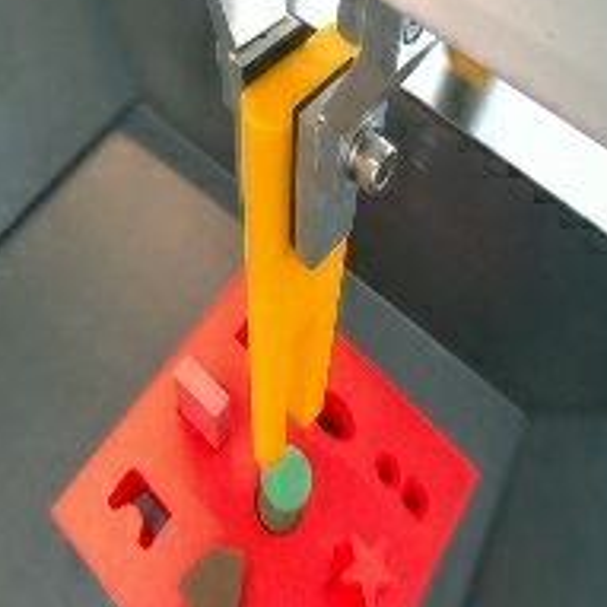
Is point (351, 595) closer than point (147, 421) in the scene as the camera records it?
Yes

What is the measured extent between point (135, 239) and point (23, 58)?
180 mm

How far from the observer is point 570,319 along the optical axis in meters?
0.418

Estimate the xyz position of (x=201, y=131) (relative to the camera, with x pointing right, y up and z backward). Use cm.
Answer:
(-11.2, 14.2, -54.0)

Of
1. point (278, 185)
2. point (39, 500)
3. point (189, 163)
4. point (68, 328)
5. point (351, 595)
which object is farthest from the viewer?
point (189, 163)

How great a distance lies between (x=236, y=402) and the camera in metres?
0.393

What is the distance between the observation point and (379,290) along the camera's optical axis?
50.7 cm

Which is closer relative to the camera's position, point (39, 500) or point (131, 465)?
point (131, 465)

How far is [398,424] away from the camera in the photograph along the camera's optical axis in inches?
15.99

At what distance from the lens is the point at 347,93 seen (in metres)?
0.114

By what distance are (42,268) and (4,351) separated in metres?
0.071

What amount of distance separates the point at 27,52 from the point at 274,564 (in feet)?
1.460

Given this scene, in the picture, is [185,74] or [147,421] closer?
[147,421]

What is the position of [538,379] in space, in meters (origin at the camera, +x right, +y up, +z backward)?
(0.211, -0.052, -0.458)

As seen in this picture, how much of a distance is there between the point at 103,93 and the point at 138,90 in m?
0.041

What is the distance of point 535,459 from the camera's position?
17.61 inches

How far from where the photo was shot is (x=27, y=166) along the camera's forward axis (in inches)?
19.22

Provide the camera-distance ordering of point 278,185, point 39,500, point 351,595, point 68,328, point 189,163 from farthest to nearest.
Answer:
point 189,163, point 68,328, point 39,500, point 351,595, point 278,185

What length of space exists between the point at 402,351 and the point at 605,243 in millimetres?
181

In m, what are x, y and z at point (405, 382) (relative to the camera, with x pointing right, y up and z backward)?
(0.095, -0.056, -0.475)

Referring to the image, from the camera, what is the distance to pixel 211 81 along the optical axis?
0.504 m

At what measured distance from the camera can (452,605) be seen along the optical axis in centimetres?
40.4

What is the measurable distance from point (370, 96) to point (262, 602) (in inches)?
11.82
